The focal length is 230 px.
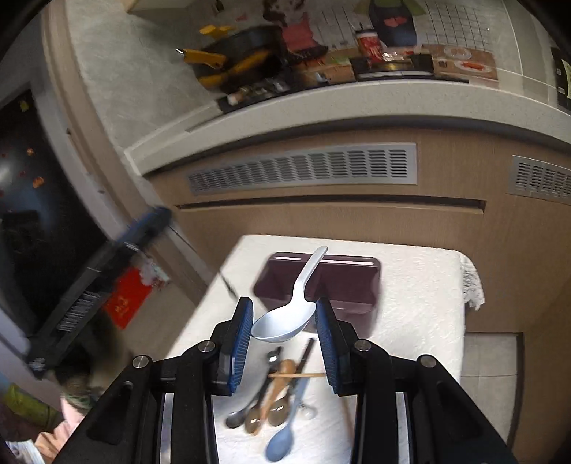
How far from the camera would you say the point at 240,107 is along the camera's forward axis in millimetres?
629

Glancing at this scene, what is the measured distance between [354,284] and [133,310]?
1.726 m

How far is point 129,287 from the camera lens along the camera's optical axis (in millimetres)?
1578

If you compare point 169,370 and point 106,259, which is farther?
point 106,259

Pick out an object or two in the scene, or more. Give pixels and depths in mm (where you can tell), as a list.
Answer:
- two-compartment maroon caddy (354,285): 349 mm
- white plastic spoon (290,318): 137 mm
- blue spoon (283,439)
- white cloth-covered table (420,307): 328 mm

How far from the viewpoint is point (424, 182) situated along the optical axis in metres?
0.346

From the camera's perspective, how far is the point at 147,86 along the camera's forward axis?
23.85 inches

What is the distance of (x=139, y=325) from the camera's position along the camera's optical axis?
1246 millimetres

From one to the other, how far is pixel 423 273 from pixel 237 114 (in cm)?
47.0

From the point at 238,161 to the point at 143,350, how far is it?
52.16 inches

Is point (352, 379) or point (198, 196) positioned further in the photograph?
point (198, 196)

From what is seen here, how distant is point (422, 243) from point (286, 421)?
1.427ft

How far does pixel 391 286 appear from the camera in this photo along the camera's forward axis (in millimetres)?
382

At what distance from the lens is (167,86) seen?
2.242 ft

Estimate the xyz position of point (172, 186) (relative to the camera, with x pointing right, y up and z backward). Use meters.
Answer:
(-0.368, 0.153, -0.663)

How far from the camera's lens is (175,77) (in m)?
0.701

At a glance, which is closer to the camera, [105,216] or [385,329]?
[385,329]

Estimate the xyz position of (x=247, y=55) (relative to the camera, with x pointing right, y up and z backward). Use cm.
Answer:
(-9.7, 47.5, -46.0)
